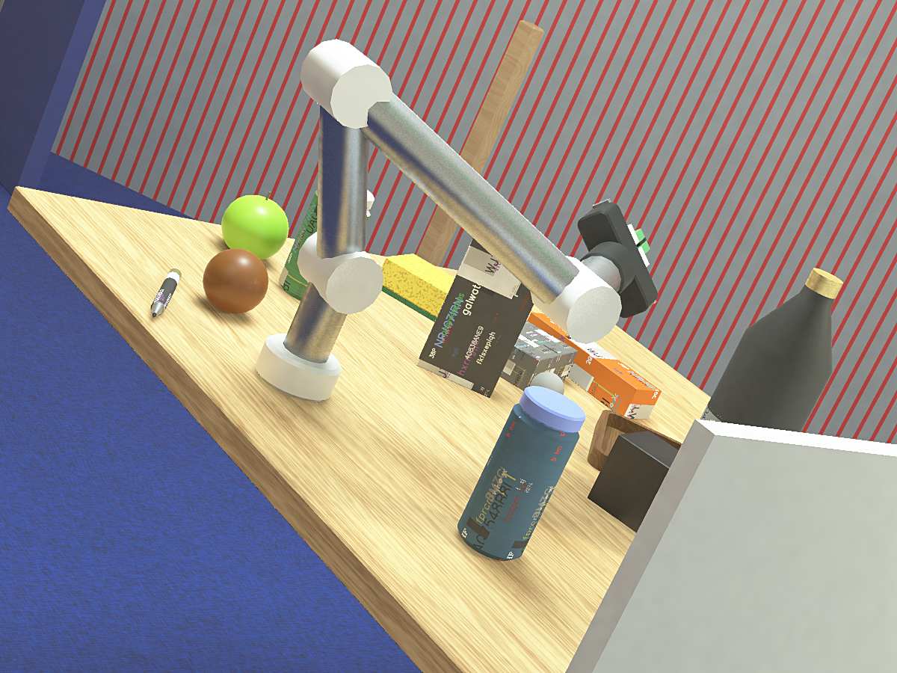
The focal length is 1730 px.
Depth estimate for the box @ 632,476, please. Measure in m. Use a full sentence.

In camera coordinates, the box @ 632,476 has a depth of 1.69 meters.

Where along the depth axis is the jar @ 521,473, counting from the camera, in m? Use a full sentence.

The z-distance from the camera to the jar @ 521,473 is 1.45 meters.

Distance from camera to the spot at 10,148 minus distance to the spot at 256,579: what is it, in m? Use a full sentence.

With the spot at 256,579 set to zero depth, the spot at 10,148 sits at 1.26 meters.

Identify whichever of the spot at 492,251 and the sponge @ 416,283 lies farther from the camera. Use a full sentence.

In this photo, of the spot at 492,251 and the sponge @ 416,283, the more distant one is the sponge @ 416,283.

What is the true 3D distance from the box @ 632,476 to the jar @ 521,473, in m? Use a full sentence.

A string stretched from the box @ 632,476 to the jar @ 521,473 would measure 0.26 meters.

